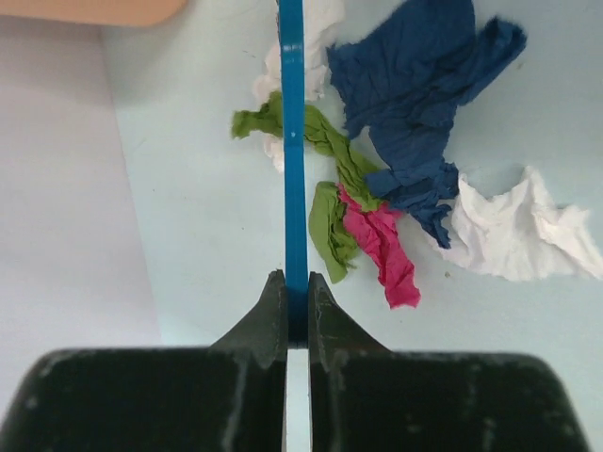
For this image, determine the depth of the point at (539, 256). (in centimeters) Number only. 23.0
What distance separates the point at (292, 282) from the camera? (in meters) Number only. 0.121
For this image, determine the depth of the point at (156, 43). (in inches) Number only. 15.9
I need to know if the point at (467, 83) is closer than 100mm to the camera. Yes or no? no
